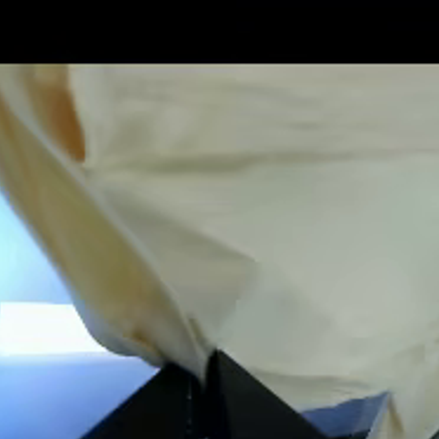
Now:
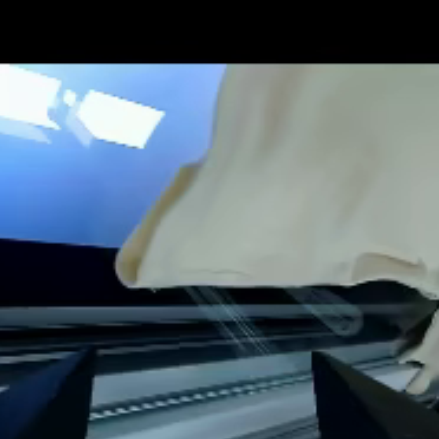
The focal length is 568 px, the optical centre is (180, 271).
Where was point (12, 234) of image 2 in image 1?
out of view
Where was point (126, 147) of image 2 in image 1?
out of view
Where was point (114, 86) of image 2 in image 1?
out of view
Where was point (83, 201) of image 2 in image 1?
out of view
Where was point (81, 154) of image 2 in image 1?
out of view
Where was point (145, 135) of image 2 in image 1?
out of view
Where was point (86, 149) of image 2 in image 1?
out of view
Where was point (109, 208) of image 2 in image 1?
out of view
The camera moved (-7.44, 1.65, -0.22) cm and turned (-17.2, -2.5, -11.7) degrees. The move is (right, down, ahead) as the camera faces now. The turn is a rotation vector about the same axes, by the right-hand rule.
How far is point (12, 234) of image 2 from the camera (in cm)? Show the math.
Match in image 1: out of view, so can't triangulate
Depth: about 21.3 cm
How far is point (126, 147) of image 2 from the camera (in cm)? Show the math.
Match in image 1: out of view, so can't triangulate
Depth: about 22.0 cm
